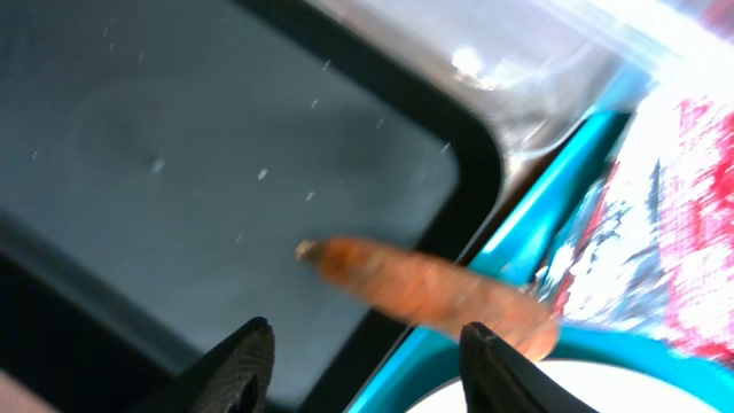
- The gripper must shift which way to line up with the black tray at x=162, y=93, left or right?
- Left.
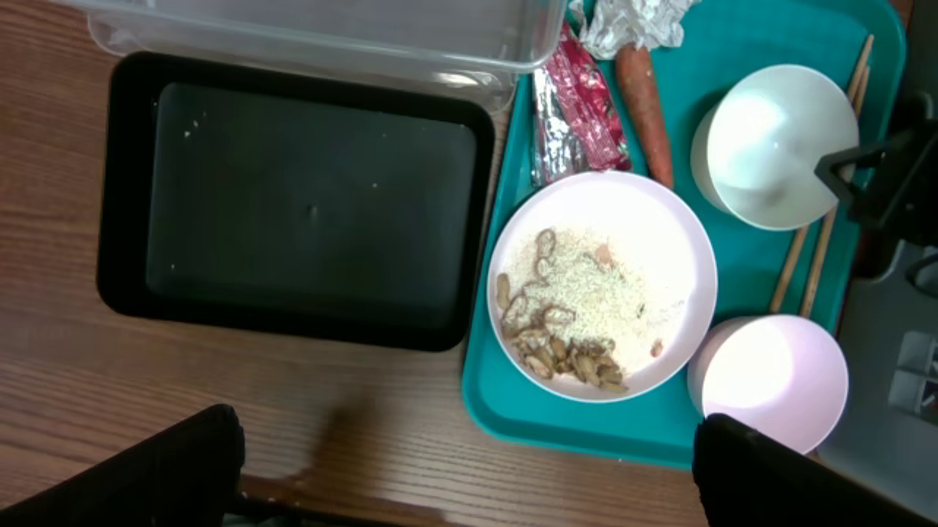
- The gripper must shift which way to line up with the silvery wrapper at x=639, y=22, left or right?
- Right.
